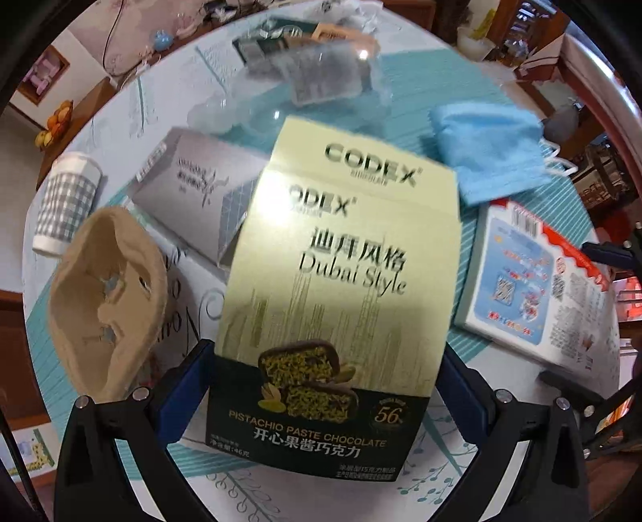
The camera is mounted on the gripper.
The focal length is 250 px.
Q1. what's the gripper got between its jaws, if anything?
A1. a green codex chocolate box

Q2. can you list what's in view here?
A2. there's a green chocolate box, a grey box, a checked paper cup, a brown pulp carrier, a blue face mask, a white, blue and red packet and some clear plastic on a table.

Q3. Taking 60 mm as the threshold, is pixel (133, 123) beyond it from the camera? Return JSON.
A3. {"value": true}

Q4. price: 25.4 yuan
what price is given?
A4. 25.4 yuan

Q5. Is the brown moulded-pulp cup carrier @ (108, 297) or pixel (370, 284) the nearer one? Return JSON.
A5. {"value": "pixel (370, 284)"}

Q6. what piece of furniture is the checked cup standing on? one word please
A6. table

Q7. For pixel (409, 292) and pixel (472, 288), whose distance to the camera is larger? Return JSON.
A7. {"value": "pixel (472, 288)"}

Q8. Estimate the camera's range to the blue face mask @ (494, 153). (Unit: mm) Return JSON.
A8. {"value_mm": 91}

